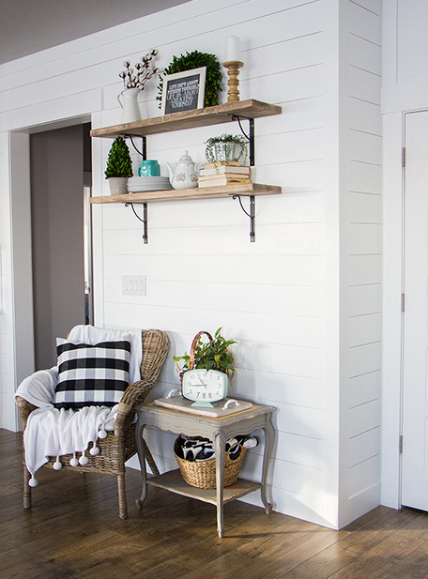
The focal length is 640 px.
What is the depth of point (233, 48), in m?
2.986
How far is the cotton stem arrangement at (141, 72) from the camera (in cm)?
357.6
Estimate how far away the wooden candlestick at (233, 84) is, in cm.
302.7
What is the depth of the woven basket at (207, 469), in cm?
302.5
